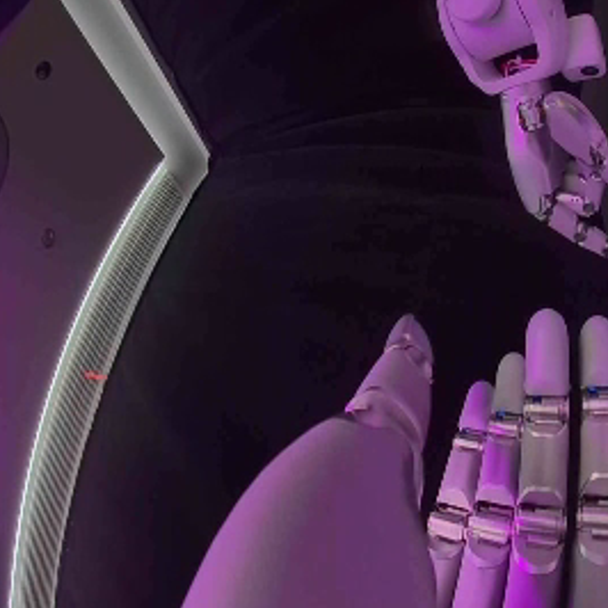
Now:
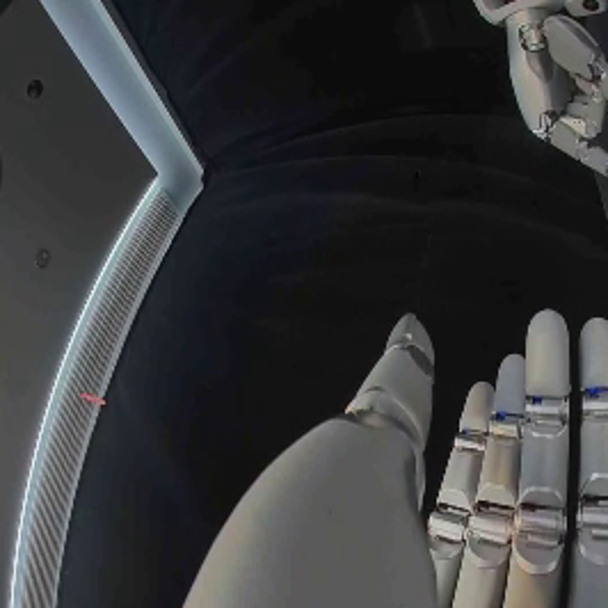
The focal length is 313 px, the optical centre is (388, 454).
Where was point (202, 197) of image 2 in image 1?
[208, 181]
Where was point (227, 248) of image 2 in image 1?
[233, 232]
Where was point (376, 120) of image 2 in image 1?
[382, 111]
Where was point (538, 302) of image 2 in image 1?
[536, 301]
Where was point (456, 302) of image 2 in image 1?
[456, 294]
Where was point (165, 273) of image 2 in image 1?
[170, 255]
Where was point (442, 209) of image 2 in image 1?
[445, 202]
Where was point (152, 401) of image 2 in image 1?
[156, 380]
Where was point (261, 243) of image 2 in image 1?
[267, 229]
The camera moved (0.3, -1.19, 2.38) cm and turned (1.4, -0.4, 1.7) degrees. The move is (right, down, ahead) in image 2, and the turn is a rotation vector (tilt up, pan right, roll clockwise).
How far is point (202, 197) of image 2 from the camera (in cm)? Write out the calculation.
In image 1: (208, 181)
Lens distortion: too large to triangulate
Estimated depth ≈ 117.5 cm
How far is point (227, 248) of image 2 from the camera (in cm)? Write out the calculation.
In image 1: (233, 232)
Lens distortion: too large to triangulate
Estimated depth ≈ 95.2 cm
